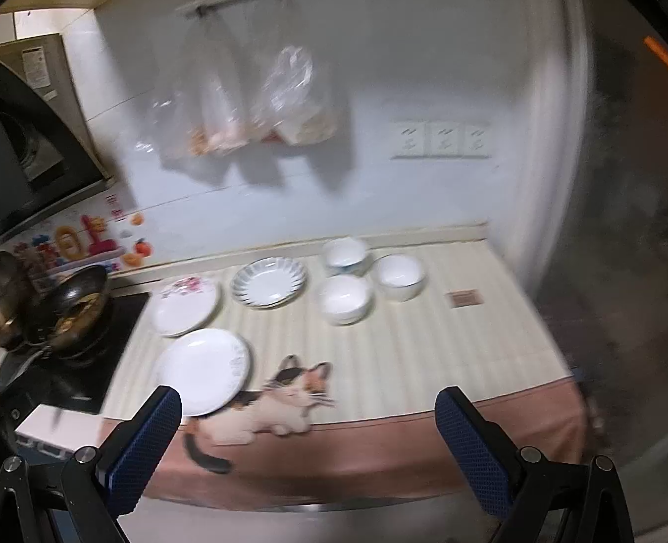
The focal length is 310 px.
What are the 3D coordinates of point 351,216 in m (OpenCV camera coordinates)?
(0.047, -0.144, 0.803)

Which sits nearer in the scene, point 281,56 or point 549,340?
point 281,56

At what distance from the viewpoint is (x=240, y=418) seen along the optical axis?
0.487m

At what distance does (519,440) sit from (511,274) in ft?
1.472

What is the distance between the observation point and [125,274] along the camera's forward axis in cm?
83.6

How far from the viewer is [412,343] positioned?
1.945 feet

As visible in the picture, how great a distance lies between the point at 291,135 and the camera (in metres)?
0.543

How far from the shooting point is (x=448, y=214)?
81.5 centimetres

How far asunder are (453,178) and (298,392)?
639 millimetres

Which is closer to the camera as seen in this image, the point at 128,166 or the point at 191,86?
the point at 191,86

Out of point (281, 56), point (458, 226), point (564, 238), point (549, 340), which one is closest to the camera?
point (281, 56)

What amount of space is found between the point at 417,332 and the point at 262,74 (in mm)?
601

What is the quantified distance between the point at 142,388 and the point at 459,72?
1.022 meters

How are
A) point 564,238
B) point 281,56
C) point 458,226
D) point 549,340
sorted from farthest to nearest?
1. point 458,226
2. point 564,238
3. point 549,340
4. point 281,56

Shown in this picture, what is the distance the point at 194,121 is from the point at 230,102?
9.6 cm

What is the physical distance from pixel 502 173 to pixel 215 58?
2.474 feet

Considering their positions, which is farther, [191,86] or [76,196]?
[76,196]

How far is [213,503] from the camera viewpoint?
0.484m

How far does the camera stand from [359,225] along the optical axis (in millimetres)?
824

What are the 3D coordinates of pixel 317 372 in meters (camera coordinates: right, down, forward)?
(-0.030, 0.191, 0.560)

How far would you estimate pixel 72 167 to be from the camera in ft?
1.652

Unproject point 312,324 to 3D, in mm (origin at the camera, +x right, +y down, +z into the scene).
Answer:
(-46, 115, 658)

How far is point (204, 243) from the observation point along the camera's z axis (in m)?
0.813
